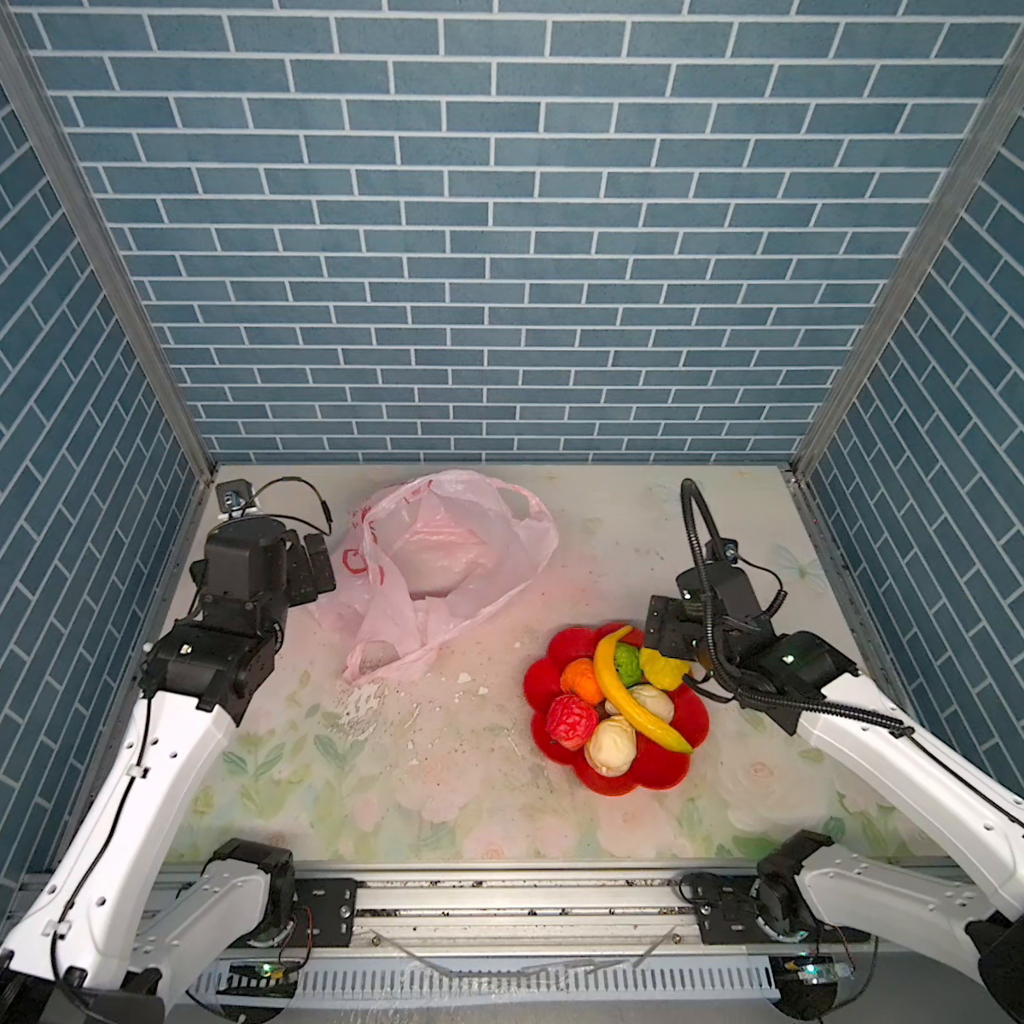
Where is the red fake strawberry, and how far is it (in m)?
(570, 718), 0.833 m
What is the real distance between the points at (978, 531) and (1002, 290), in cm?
31.1
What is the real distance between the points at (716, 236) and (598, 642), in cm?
61.6
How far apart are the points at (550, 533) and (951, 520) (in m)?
0.564
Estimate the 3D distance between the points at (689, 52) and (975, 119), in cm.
39.4
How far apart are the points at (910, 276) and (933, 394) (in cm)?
18.6
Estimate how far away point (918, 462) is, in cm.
95.3
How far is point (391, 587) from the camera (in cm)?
90.1
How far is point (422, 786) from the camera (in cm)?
85.2
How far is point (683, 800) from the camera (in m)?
0.842
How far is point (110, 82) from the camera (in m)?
0.771
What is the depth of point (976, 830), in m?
0.436
